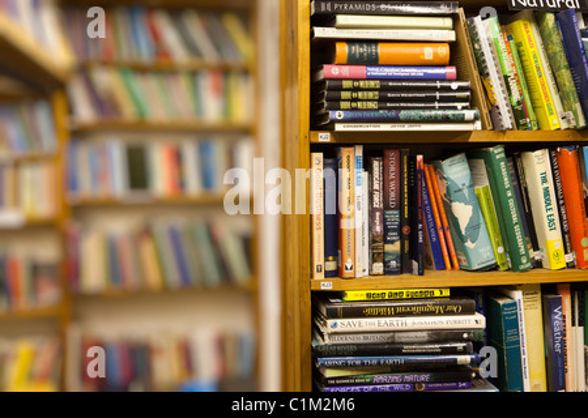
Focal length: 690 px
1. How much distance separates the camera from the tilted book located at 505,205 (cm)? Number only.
130.9
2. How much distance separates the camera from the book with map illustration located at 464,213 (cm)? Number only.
131.7
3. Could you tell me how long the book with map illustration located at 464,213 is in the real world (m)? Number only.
0.219
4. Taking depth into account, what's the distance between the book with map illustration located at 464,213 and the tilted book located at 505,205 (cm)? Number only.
7.7
